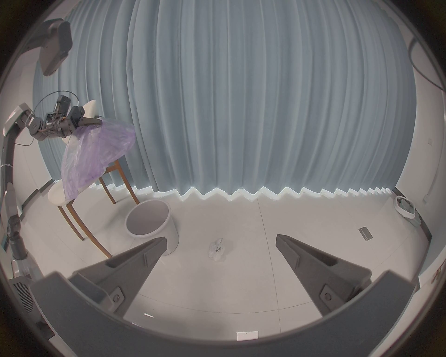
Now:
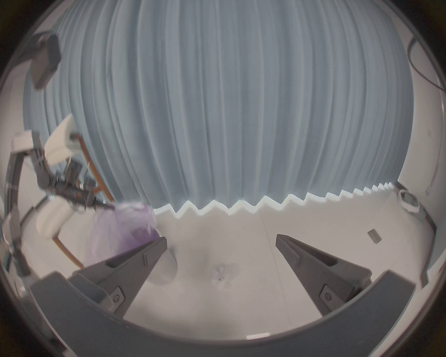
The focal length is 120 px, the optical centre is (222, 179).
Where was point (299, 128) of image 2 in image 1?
[295, 126]
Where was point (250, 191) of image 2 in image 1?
[249, 181]
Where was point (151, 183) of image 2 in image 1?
[161, 167]
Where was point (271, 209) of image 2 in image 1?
[268, 199]
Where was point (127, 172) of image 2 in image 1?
[139, 157]
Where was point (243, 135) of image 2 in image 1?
[245, 130]
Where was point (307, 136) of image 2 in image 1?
[304, 134]
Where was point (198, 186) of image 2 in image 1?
[204, 172]
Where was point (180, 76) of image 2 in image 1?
[194, 76]
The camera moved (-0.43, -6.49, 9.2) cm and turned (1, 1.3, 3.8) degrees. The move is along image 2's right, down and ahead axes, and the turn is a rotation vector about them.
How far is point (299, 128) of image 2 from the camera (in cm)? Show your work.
Same point in image 1: (295, 126)
Lens distortion: too large to triangulate
Estimated depth ~ 54.1 cm
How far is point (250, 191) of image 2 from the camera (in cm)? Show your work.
Same point in image 1: (249, 181)
Lens distortion: small
Without the rotation = (249, 181) rotated by (-1, -1.3, -3.8) degrees = (246, 181)
Disparity in y = 181 - 191 = -10 px
Pixels from centre = 181 - 179 = 2 px
Depth = (focal length * move down - pixels from centre * move ahead) / disparity = (120 * (-6.49) - 2 * 9.2) / (-10) = (-778.8 - 18.4) / (-10) = -797.2 / (-10) = 79.7 cm
